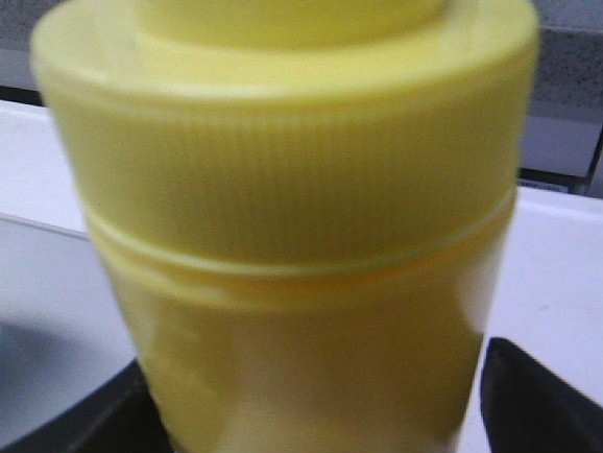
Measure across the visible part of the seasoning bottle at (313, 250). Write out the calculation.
True size ≈ 6.9 cm
Edge pixels: (98, 250), (503, 250)
Size in pixels = 503 - 98 = 405 px
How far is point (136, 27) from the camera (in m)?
0.108
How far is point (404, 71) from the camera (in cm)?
7.1
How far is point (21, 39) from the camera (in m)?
0.402
